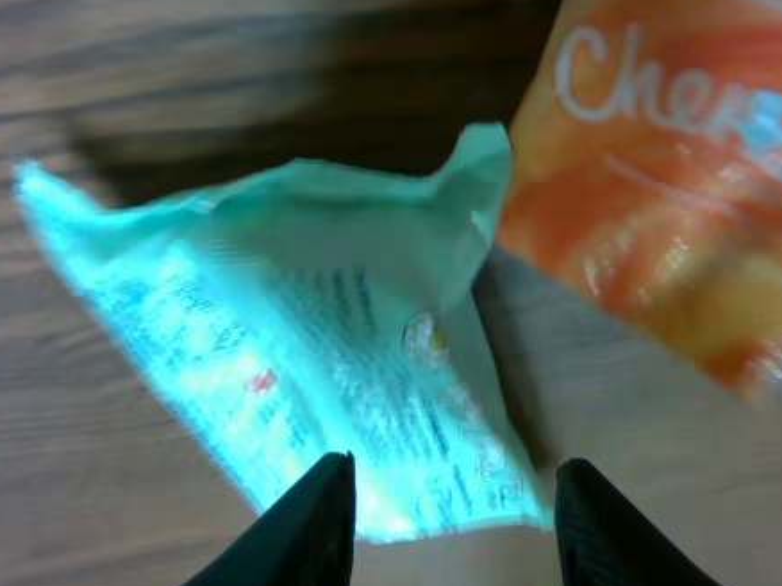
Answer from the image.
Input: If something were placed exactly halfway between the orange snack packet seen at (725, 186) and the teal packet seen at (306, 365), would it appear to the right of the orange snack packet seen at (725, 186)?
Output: No.
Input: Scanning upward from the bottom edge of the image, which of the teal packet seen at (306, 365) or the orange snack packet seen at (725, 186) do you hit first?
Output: The teal packet.
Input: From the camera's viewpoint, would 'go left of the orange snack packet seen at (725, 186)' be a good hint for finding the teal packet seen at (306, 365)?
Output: Yes.
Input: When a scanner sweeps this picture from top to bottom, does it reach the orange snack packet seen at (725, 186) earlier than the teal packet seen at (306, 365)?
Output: Yes.
